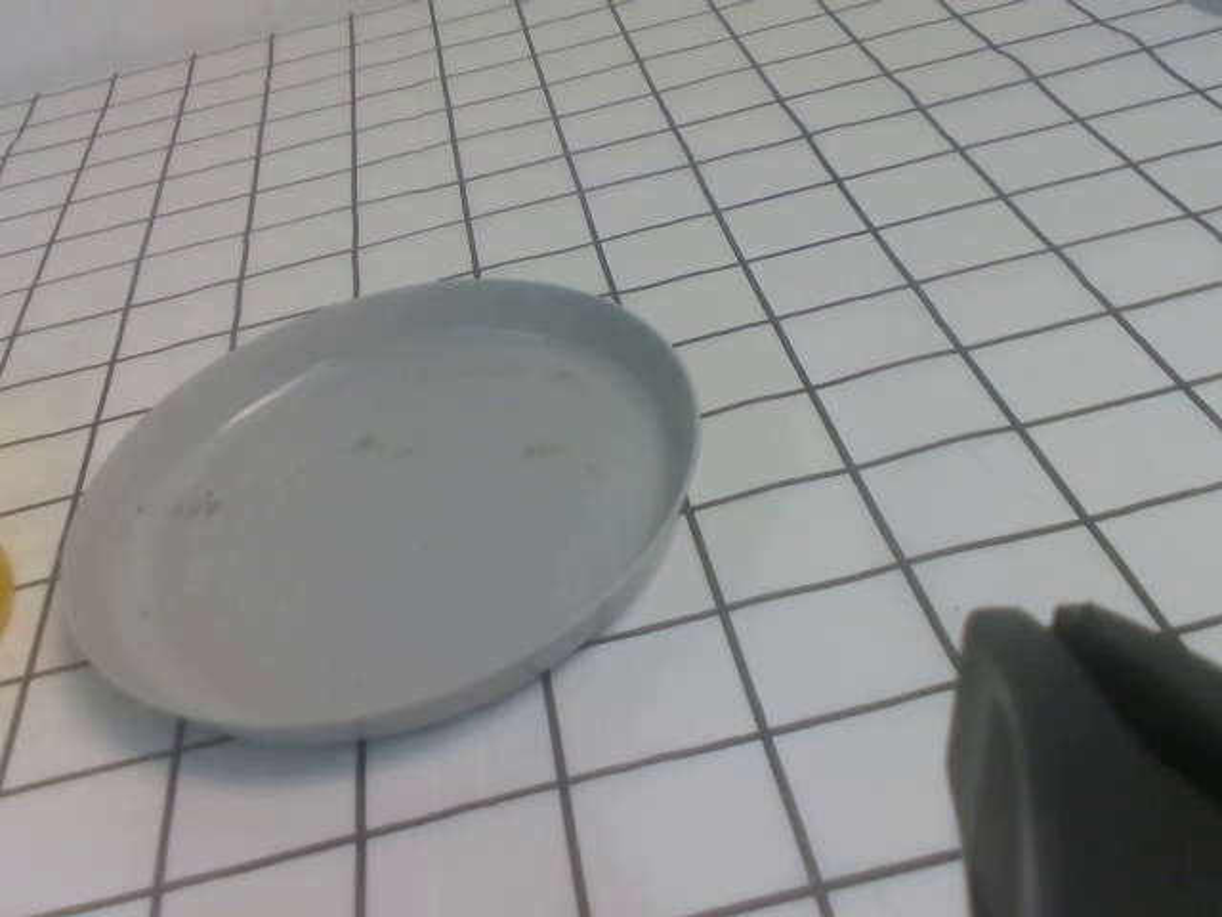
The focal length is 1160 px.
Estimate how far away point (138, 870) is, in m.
0.28
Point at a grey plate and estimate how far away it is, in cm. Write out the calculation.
Pixel: (392, 507)
Opposite edges: (67, 620), (695, 410)
Size in pixels = sqrt((695 - 67)^2 + (620 - 410)^2) = 662 px
Actual size ≈ 18.7 cm
Depth = focal length * actual size / size in pixels = 1160 * 18.7 / 662 = 32.8 cm
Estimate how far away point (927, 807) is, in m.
0.25
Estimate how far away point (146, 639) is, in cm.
33.0
